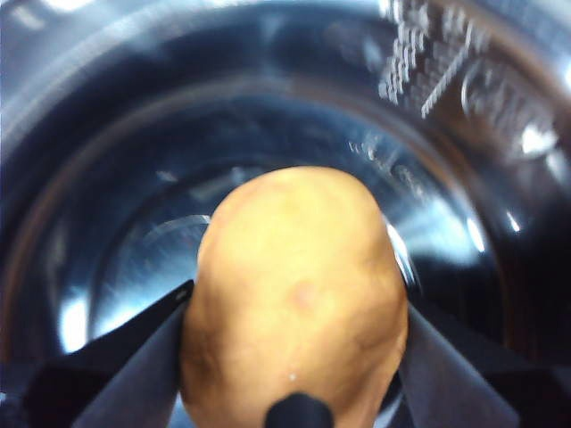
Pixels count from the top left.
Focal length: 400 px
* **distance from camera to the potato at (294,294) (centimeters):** 8.7
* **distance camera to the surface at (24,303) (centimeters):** 15.7
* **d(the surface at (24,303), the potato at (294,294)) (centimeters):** 12.8
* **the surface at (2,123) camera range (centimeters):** 12.4
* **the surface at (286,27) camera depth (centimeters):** 12.1
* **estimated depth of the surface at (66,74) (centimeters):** 12.6
